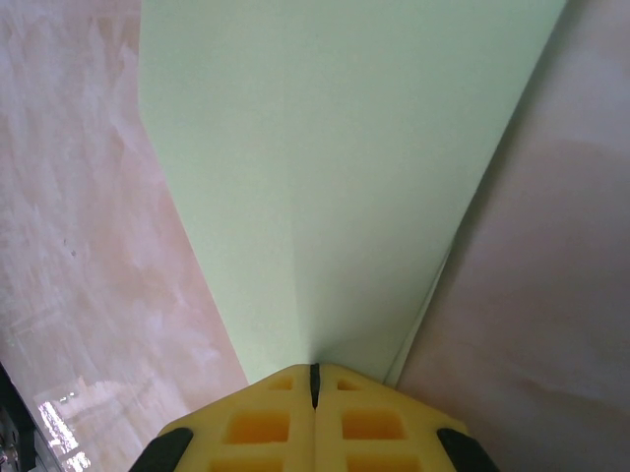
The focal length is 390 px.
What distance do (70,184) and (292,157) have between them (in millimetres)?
130

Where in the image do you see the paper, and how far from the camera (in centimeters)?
(335, 177), 8.1 centimeters

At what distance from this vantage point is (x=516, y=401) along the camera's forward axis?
0.067m

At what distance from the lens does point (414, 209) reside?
0.072 meters

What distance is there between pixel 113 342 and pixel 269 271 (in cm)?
11.0

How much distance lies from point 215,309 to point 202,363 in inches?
0.91

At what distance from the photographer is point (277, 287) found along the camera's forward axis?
0.098 metres

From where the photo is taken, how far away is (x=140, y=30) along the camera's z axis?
11.2 cm

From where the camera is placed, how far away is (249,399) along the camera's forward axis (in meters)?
0.074

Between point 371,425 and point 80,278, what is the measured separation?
163 mm

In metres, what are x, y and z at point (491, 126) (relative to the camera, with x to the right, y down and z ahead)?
(0.028, -0.018, 0.061)

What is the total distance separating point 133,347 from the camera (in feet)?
0.518

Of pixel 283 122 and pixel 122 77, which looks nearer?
pixel 283 122

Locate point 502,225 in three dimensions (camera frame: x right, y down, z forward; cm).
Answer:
(3.1, -0.2, 6.3)

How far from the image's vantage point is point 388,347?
81 millimetres

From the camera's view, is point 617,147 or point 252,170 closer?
point 617,147

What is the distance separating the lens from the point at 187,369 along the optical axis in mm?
134

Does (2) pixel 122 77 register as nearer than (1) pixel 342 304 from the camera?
No
